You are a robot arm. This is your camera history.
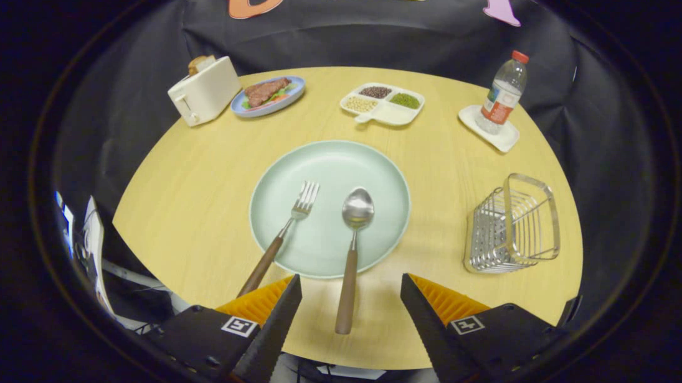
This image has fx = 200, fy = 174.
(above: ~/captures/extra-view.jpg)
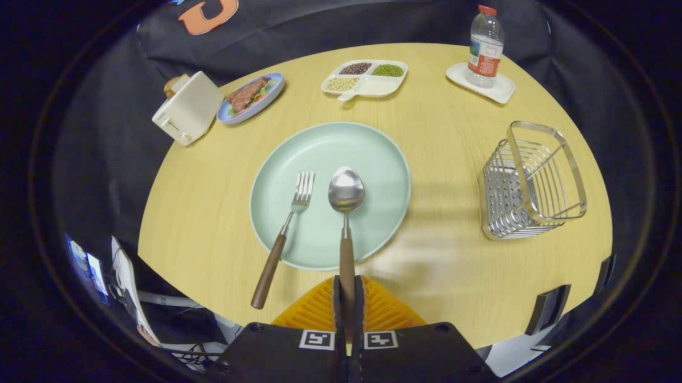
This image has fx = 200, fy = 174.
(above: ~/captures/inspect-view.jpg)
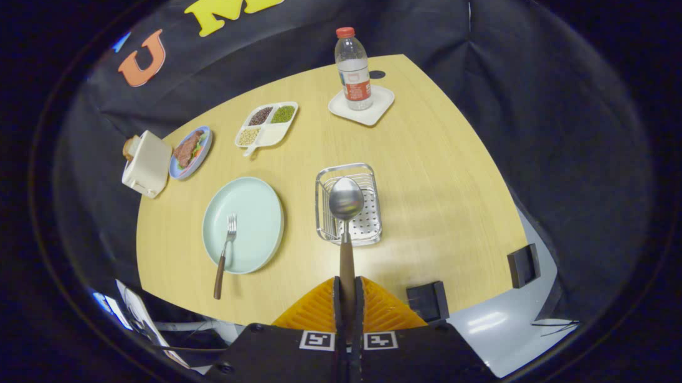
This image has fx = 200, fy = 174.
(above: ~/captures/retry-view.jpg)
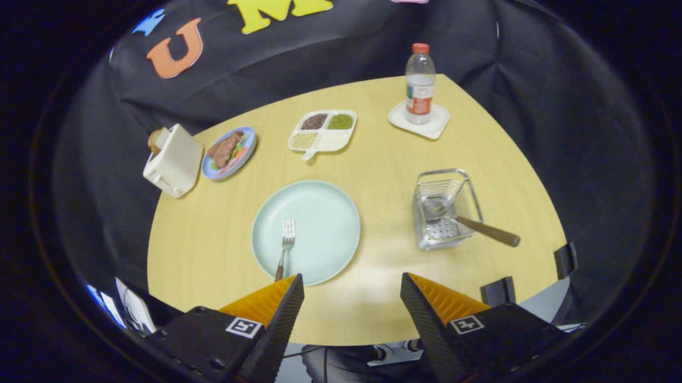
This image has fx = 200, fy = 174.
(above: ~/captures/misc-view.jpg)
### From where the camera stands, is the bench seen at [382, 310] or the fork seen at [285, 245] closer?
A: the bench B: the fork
A

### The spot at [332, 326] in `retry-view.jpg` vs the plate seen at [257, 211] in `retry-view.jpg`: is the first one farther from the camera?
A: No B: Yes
A

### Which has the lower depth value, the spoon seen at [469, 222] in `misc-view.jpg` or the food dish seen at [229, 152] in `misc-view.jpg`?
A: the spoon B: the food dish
A

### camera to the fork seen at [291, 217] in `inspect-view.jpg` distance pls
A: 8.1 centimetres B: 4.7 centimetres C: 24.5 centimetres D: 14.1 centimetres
C

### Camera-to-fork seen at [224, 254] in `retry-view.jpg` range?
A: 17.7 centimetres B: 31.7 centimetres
B

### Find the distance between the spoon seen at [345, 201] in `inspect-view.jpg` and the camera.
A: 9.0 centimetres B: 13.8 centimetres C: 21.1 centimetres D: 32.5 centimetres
C

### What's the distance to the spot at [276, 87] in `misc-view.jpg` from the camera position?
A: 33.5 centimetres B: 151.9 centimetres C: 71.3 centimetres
C

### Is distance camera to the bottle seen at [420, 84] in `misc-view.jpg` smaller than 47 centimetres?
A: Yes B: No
A

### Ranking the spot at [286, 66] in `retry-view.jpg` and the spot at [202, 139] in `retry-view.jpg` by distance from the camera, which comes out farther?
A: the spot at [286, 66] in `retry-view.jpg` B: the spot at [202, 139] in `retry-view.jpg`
A

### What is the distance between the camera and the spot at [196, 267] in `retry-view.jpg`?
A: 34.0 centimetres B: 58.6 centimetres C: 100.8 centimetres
A

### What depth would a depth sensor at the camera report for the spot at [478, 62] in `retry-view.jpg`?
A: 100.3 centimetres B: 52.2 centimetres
B

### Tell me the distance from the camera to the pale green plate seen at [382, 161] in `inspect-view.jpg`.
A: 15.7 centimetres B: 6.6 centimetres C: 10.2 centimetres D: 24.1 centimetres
D

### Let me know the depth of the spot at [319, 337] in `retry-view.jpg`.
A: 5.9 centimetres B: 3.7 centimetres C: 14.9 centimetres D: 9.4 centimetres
A

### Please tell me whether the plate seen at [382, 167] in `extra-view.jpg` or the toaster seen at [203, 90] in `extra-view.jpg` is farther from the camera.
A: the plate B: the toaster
B

